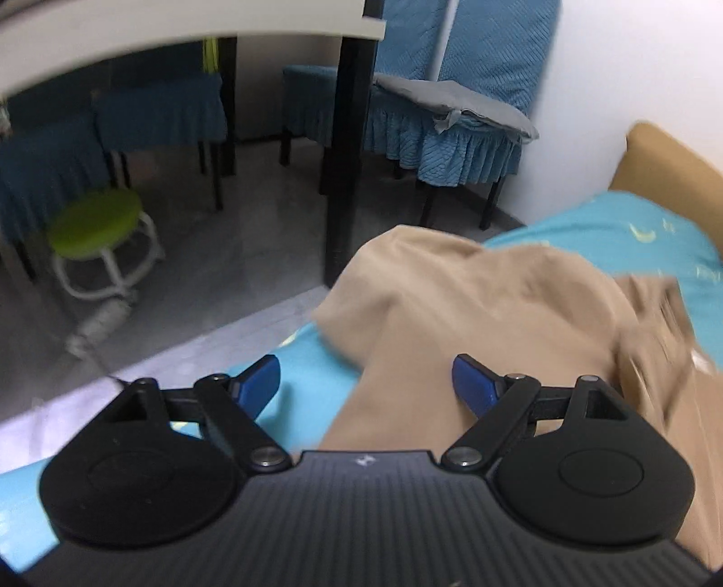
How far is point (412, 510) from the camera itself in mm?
44

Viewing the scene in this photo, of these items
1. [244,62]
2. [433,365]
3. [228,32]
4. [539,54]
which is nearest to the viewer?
[433,365]

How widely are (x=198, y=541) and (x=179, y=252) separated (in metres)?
0.939

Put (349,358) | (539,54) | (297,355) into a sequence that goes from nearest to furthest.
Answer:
(349,358) → (297,355) → (539,54)

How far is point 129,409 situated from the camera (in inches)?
2.62

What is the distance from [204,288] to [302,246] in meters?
0.298

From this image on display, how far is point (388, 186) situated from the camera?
4.161 feet

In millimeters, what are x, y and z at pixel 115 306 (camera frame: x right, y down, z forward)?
(-556, 61, 586)

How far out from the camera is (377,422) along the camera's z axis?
0.407 feet

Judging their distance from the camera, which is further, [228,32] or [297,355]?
[228,32]

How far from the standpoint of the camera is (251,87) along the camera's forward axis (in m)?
1.154

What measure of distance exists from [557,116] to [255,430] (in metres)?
1.104

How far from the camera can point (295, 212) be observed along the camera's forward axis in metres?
1.041

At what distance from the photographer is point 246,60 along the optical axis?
3.458 ft

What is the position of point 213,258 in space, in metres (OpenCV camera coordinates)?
(-0.412, -0.057, 0.830)

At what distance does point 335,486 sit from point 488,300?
0.592 feet

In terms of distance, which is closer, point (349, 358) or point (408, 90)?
point (349, 358)

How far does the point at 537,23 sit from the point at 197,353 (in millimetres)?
1258

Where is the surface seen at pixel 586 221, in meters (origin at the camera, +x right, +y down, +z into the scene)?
(0.297, -0.079, 0.382)

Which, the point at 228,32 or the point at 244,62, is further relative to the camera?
the point at 244,62

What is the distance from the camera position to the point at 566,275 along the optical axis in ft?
0.695

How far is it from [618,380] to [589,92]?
0.954 meters

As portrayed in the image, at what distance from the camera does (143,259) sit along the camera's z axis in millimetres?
755
